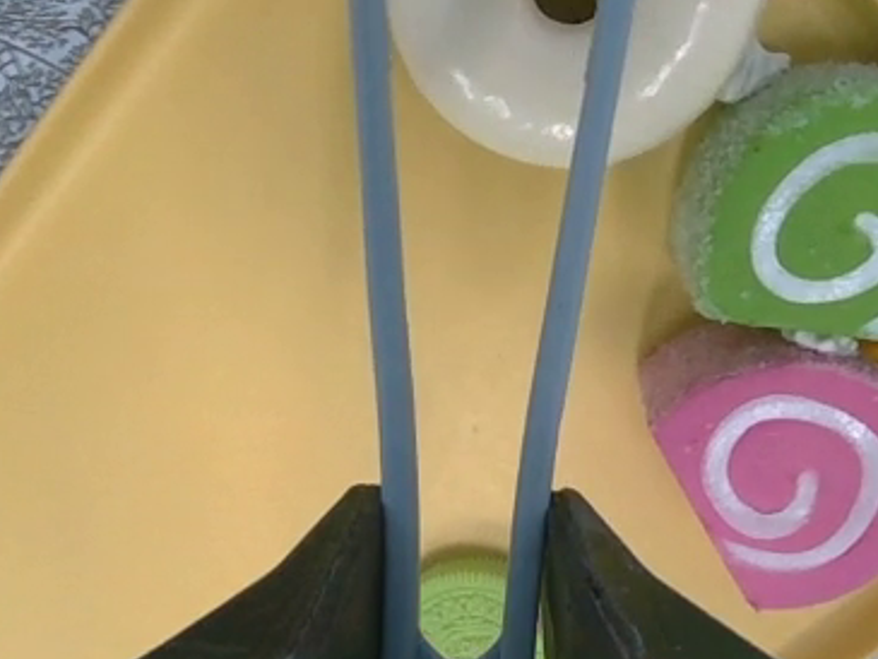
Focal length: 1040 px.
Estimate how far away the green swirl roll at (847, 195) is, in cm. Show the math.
True span ~ 4.9 cm
Edges: (830, 336), (864, 67)
Span in the image = sqrt((864 - 830)**2 + (336 - 67)**2) = 271 px
Depth = focal length * true span / span in the image = 1040 * 4.9 / 271 = 18.8 cm
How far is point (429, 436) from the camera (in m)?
0.246
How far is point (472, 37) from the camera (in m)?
0.189
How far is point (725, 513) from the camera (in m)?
0.212
